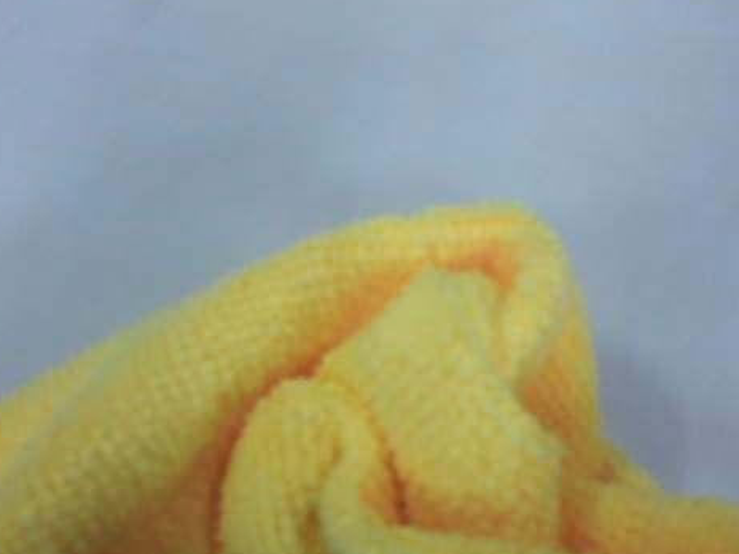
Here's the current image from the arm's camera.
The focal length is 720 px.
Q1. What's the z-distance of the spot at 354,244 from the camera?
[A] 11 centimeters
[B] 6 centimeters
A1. A

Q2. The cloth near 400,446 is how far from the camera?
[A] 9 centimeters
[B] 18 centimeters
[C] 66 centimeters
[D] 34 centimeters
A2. A

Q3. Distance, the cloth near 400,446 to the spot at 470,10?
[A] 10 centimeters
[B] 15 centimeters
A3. A

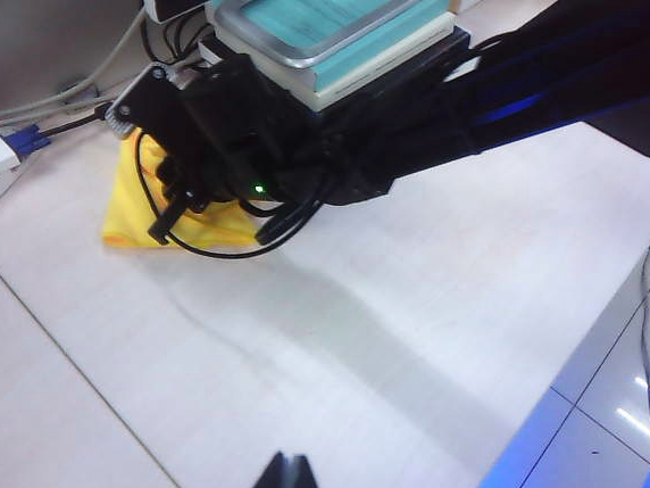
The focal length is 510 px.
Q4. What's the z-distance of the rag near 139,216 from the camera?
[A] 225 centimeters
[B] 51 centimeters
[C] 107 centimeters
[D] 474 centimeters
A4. B

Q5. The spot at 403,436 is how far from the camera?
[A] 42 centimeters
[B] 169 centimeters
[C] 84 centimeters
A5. A

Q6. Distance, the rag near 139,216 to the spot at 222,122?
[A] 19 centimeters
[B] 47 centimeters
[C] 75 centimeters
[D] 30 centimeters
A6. A

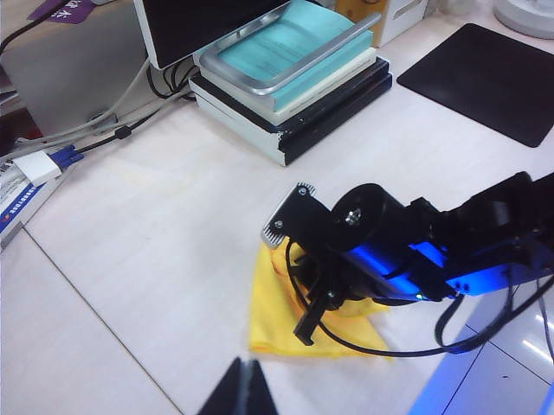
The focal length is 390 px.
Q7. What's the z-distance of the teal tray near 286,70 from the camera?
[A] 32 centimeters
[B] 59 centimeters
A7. B

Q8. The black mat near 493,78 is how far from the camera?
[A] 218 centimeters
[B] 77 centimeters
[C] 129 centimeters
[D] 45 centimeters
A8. B

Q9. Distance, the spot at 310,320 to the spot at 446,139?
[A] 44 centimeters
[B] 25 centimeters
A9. A

